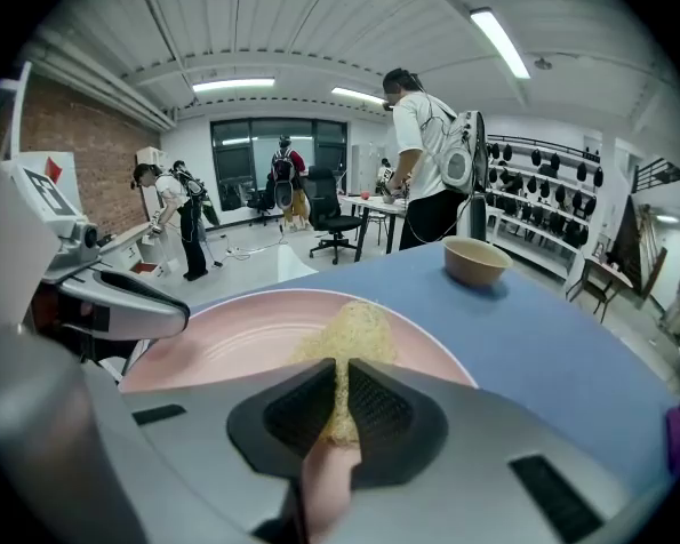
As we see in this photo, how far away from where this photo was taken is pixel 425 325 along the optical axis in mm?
175

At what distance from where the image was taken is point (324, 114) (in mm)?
3393

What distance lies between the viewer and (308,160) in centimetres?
394.4

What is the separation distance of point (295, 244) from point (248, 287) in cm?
107.0

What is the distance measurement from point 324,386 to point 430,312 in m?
0.158

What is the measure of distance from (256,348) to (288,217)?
9.781 feet

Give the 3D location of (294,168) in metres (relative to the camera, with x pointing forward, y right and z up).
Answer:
(2.291, -0.681, 1.535)

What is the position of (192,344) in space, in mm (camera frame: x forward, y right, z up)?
(119, -132, -64)

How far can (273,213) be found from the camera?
3821 millimetres

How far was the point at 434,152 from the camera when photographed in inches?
26.86

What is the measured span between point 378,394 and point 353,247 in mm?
2115

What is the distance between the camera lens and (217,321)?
0.139m

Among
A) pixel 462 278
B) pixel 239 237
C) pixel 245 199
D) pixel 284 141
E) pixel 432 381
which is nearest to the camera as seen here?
pixel 432 381

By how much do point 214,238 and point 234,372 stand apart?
376.0 centimetres

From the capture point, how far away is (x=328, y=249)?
2.238 m

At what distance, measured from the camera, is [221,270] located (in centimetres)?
191.9

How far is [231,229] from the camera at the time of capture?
11.002ft

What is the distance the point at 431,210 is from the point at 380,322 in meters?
0.883

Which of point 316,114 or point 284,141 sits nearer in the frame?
point 284,141

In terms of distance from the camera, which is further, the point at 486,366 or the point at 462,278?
the point at 462,278

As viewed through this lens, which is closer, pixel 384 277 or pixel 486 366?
pixel 486 366

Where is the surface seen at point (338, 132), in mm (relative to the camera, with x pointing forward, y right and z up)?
(3872, -44, 3757)

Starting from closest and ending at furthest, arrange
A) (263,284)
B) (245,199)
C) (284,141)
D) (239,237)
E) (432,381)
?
(432,381) → (263,284) → (284,141) → (239,237) → (245,199)
